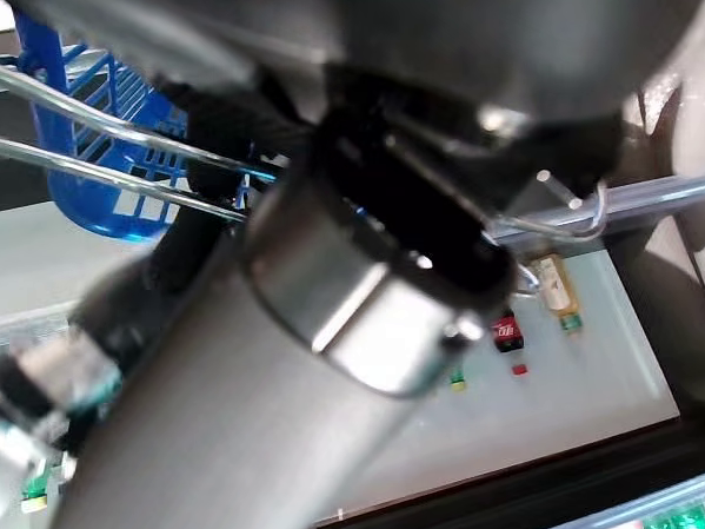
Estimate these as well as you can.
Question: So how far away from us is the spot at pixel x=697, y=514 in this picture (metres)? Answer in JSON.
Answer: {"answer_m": 0.53}

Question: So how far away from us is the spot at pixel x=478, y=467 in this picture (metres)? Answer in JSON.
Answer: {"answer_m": 0.65}

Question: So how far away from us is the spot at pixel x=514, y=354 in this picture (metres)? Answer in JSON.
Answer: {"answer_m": 0.74}

